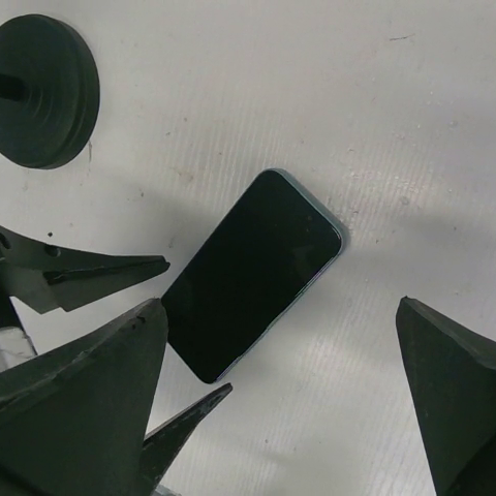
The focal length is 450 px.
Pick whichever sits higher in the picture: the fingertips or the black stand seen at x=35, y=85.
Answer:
the black stand seen at x=35, y=85
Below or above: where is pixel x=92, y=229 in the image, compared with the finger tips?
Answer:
above
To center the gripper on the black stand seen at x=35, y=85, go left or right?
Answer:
left
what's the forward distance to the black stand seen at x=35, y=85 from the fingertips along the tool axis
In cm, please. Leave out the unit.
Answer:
21.7
